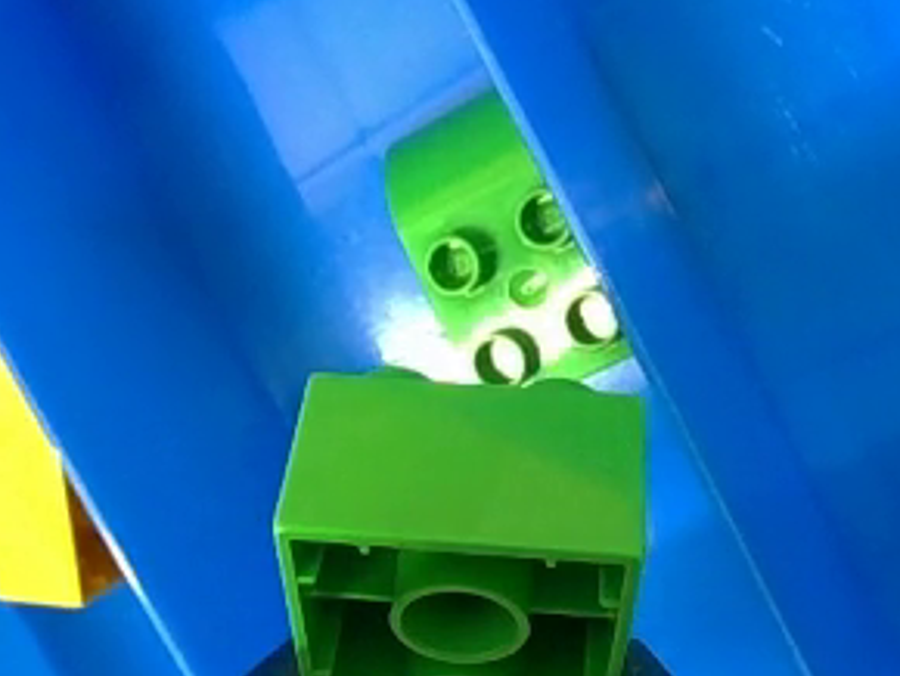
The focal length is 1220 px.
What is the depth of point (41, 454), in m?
0.205
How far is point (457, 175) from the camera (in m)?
0.181
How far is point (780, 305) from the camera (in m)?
0.192
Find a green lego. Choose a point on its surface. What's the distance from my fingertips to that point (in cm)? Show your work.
Where the fingertips would meet: pixel (463, 669), depth ≈ 14.9 cm
Green lego: pixel (460, 522), depth ≈ 10.6 cm
Forward = object depth − fingertip depth = 10.6 − 14.9 = -4.3 cm
Right of the fingertips ≈ 0.1 cm
Down from the fingertips ≈ -1.8 cm
Total distance = √(forward² + right² + down²) = √((-4.3)² + 0.1² + (-1.8)²) = 4.7 cm
